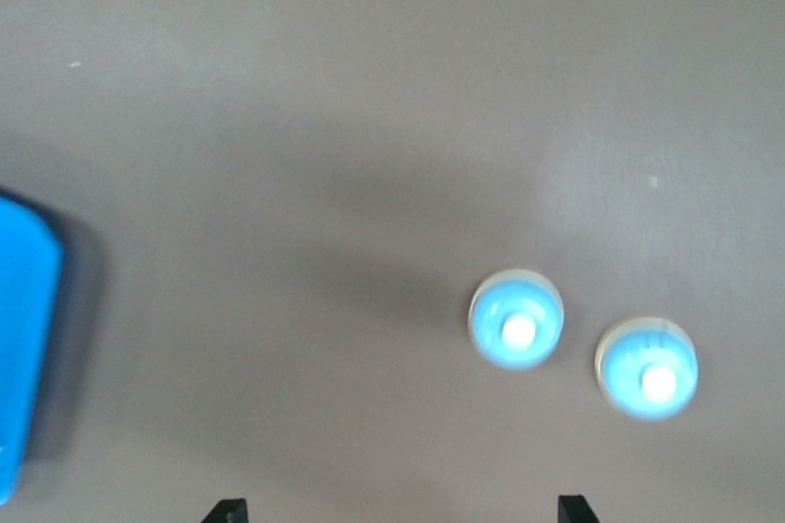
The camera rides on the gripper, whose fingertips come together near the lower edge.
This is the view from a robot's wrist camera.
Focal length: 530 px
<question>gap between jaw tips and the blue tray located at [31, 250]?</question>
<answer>roughly 40.1 centimetres</answer>
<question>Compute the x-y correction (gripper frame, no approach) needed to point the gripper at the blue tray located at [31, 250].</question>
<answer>left by 30.1 centimetres / up by 8.1 centimetres</answer>
